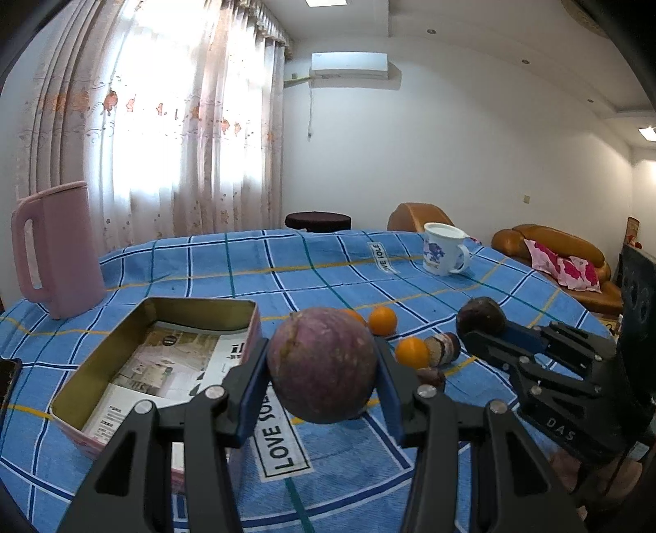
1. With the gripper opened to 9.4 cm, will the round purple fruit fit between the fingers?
Yes.
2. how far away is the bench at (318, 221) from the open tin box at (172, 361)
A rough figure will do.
Estimated: 200 cm.
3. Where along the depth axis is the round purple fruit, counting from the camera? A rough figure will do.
8 cm.
